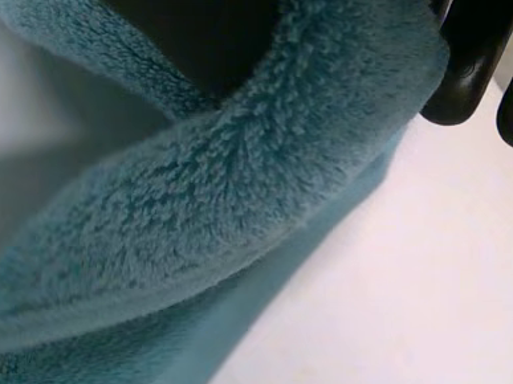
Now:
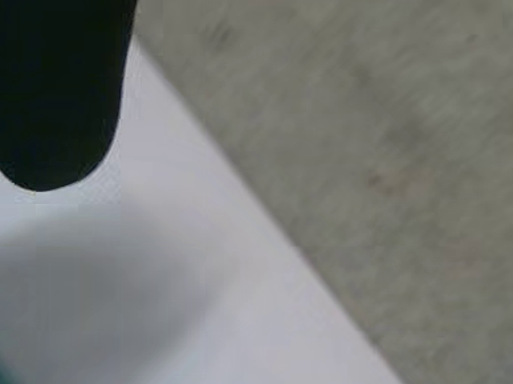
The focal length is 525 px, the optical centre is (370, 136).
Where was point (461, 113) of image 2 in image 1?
out of view
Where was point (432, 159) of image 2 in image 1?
out of view
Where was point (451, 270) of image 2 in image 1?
out of view
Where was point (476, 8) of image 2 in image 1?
out of view
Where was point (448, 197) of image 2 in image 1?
out of view
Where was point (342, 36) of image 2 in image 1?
out of view
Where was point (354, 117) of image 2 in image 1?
out of view
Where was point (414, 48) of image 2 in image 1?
out of view
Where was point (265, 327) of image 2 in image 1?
out of view
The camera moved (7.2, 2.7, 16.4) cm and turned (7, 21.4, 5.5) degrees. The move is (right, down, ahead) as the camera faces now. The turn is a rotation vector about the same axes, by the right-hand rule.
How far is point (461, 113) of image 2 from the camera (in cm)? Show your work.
In image 1: out of view, so can't triangulate
Depth ~ 49.7 cm
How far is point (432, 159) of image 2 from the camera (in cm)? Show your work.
In image 1: out of view, so can't triangulate
Depth ~ 50.5 cm
